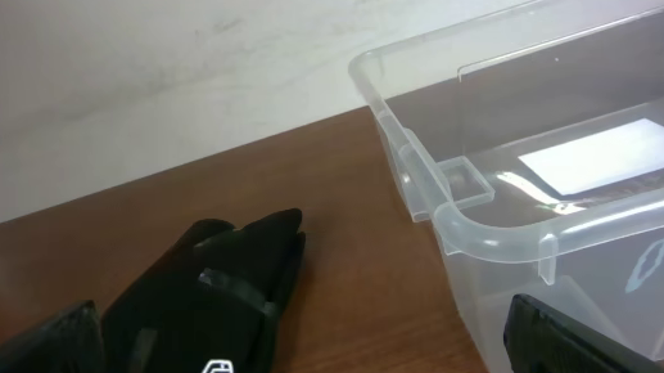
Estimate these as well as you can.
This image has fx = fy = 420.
In the pointing direction, the distance still to close between the jaws and the white logo at pixel (x=218, y=371) is 10 centimeters.
To line the gripper up with the white logo at pixel (x=218, y=371), it needs to move 5 centimeters to the left.
In this camera frame, the fingers aim at the white logo at pixel (x=218, y=371) once they move down.
